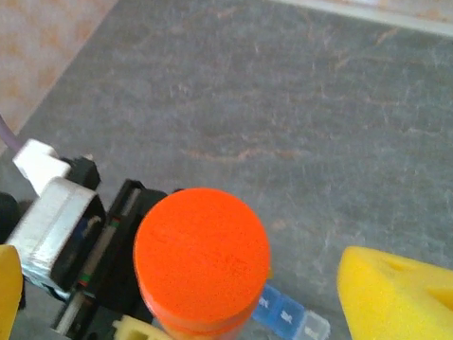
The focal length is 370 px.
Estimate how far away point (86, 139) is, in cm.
67.7
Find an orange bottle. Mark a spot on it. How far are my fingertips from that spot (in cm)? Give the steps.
Where the fingertips would meet: at (180, 263), depth ≈ 9.3 cm
Orange bottle: at (201, 250), depth ≈ 13.4 cm
Forward = object depth − fingertip depth = 13.4 − 9.3 = 4.1 cm
Right of the fingertips ≈ 0.8 cm
Down from the fingertips ≈ 1.0 cm
Distance = √(forward² + right² + down²) = √(4.1² + 0.8² + 1.0²) = 4.3 cm
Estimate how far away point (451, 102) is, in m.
0.468
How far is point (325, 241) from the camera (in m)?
0.451
